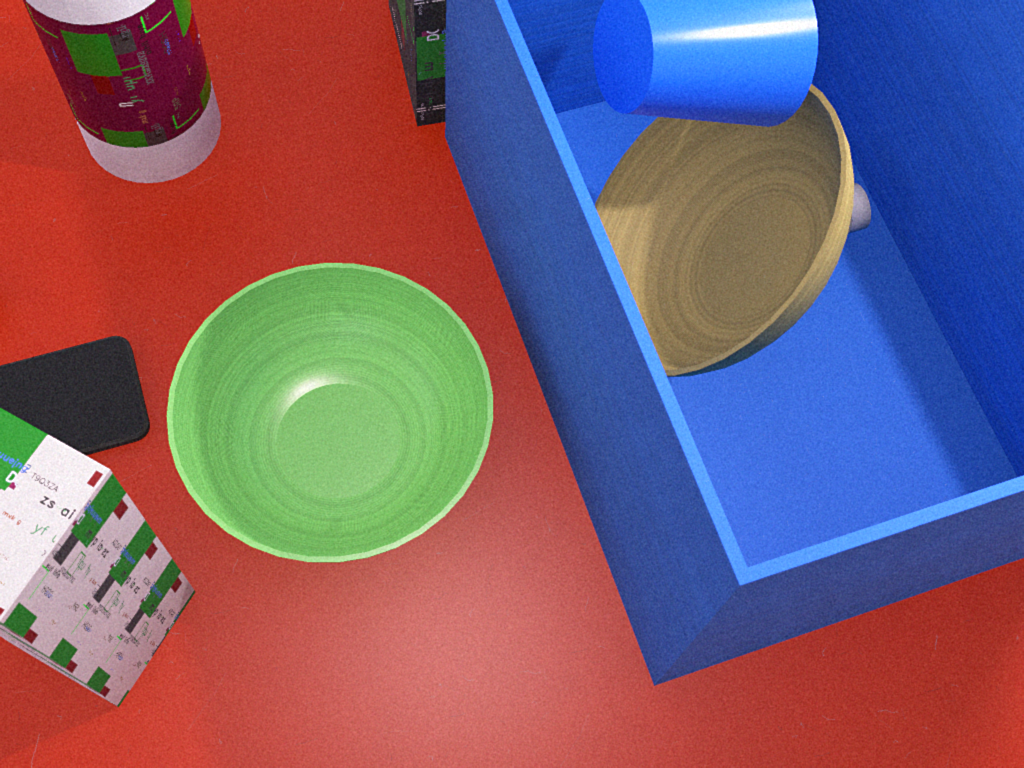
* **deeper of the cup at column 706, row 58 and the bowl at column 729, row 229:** The bowl
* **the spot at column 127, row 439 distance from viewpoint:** 742 millimeters
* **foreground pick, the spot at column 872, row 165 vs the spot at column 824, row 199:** The spot at column 824, row 199
